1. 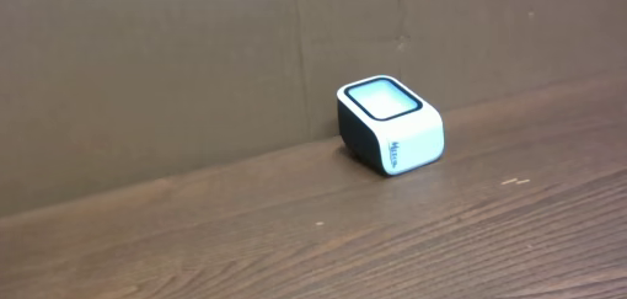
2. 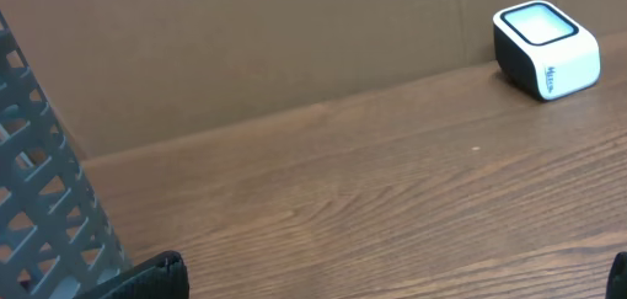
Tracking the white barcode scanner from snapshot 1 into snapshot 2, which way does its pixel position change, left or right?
right
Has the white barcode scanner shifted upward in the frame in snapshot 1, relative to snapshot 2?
no
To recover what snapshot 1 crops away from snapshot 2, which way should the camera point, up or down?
down
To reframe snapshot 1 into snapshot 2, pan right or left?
left
